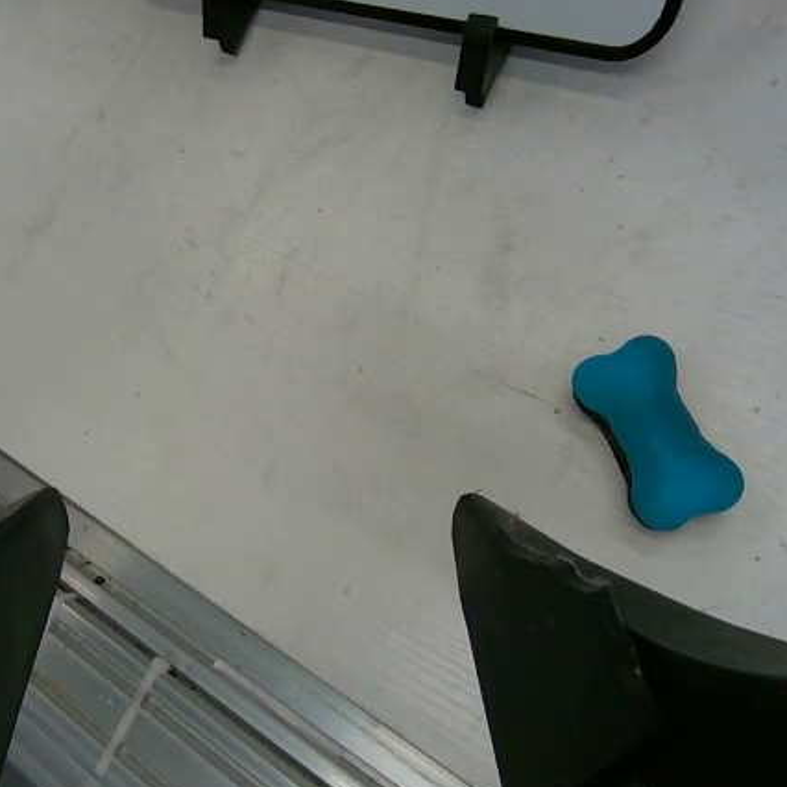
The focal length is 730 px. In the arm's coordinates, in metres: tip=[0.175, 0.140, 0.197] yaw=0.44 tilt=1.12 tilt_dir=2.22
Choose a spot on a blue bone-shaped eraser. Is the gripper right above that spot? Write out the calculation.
Blue bone-shaped eraser: pixel (680, 477)
Where the gripper would land: (444, 538)
Gap right in the picture ≈ 0.093 m
Gap up in the picture ≈ 0.021 m
Picture right, in the arm's axes = (cos(yaw), sin(yaw)) = (cos(0.44), sin(0.44)) = (0.905, 0.426)
Picture up, in the arm's axes = (-sin(yaw), cos(yaw)) = (-0.426, 0.905)
Move = gap right × picture right + gap up × picture up = 0.093 × (0.905, 0.426) + 0.021 × (-0.426, 0.905) = (0.075, 0.059) m
New position = tip + move = (0.175, 0.140) + (0.075, 0.059) = (0.250, 0.199) m
Distance to move = √(0.075² + 0.059²) = 0.095 m
Lined up (within 0.02 m)? 0.095 ≥ 0.02, so no
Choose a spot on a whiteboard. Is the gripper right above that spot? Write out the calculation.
Whiteboard: pixel (606, 15)
Where the gripper would land: (444, 538)
Gap right in the picture ≈ 0.081 m
Gap up in the picture ≈ 0.206 m
Picture right, in the arm's axes = (cos(yaw), sin(yaw)) = (cos(0.44), sin(0.44)) = (0.905, 0.426)
Picture up, in the arm's axes = (-sin(yaw), cos(yaw)) = (-0.426, 0.905)
Move = gap right × picture right + gap up × picture up = 0.081 × (0.905, 0.426) + 0.206 × (-0.426, 0.905) = (-0.014, 0.221) m
New position = tip + move = (0.175, 0.140) + (-0.014, 0.221) = (0.161, 0.361) m
Distance to move = √((-0.014)² + 0.221²) = 0.221 m
Lined up (within 0.02 m)? 0.221 ≥ 0.02, so no
